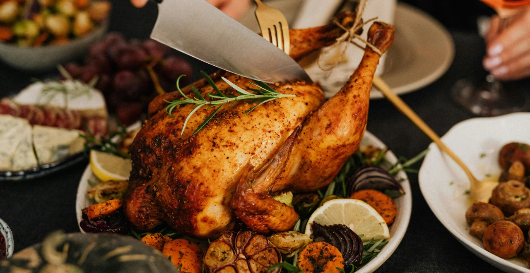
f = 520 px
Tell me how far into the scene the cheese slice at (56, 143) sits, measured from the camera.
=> 55.3 centimeters.
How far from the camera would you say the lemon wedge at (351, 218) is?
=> 45.2 centimeters.
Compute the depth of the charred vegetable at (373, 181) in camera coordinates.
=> 49.1 centimeters.
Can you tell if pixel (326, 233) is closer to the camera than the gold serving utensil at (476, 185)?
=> Yes.
